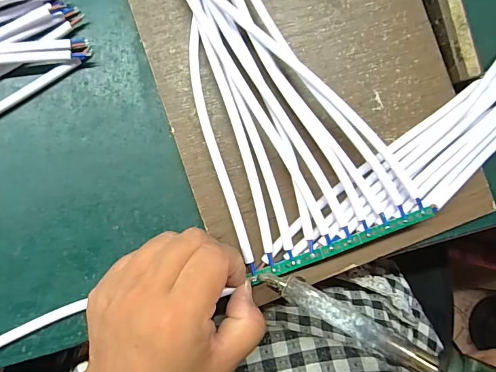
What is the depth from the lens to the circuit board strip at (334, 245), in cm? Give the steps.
Edge pixels: (251, 278), (436, 211)
Actual size across the line of sight ≈ 12.6 cm
Size in the image = √((436 − 251)² + (278 − 211)²) = 197 px
Focal length ≈ 380 px
Depth = focal length × actual size / size in the image = 380 × 12.6 / 197 = 24.3 cm
